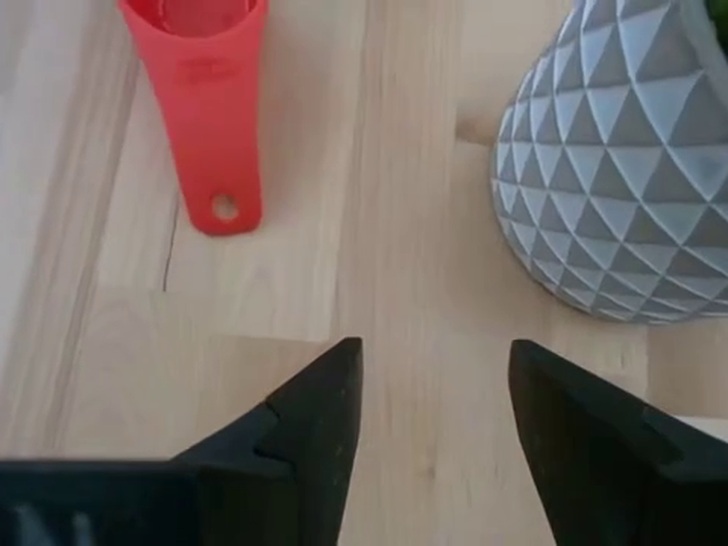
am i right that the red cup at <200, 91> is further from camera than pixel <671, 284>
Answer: yes
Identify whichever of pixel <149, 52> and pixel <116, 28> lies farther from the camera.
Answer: pixel <116, 28>
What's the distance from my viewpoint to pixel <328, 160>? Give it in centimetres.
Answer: approximately 21 cm
